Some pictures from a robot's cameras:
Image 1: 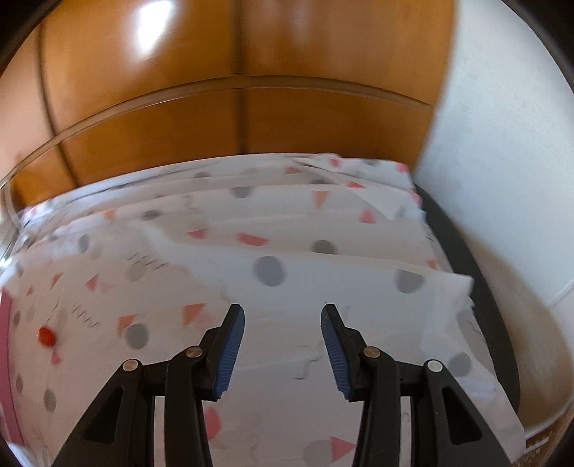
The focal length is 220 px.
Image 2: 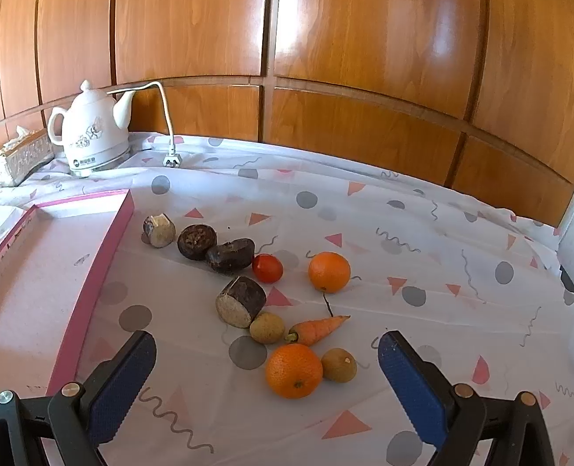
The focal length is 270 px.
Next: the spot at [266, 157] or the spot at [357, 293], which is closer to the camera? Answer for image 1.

The spot at [357, 293].

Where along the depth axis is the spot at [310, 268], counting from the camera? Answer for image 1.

206 millimetres.

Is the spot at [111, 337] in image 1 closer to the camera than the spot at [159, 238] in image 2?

Yes.

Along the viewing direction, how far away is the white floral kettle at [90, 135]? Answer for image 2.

397 millimetres.

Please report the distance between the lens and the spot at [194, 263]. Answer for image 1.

239 millimetres.

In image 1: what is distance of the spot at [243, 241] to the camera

265 millimetres.

